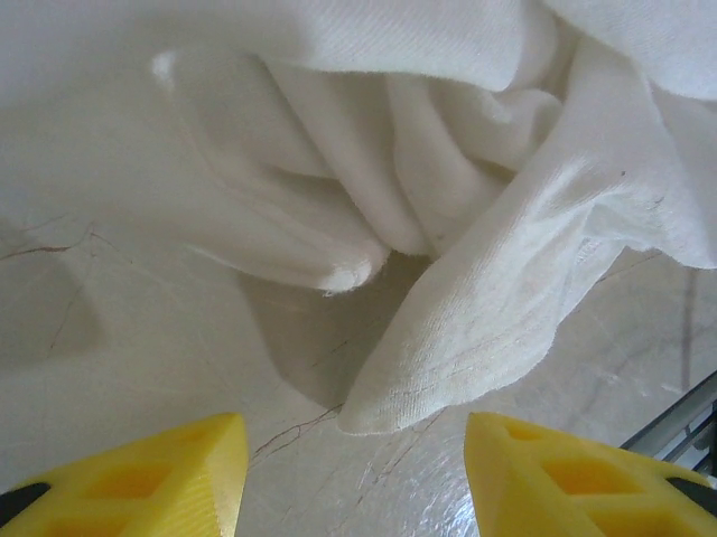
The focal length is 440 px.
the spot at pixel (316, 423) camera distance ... 0.117m
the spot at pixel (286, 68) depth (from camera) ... 0.089m
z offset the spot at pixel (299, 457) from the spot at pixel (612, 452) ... 0.046m
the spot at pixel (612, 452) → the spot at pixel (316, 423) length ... 0.070m
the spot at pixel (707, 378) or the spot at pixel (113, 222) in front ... the spot at pixel (113, 222)
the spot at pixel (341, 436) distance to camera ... 0.123m
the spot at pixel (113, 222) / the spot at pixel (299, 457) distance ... 0.075m
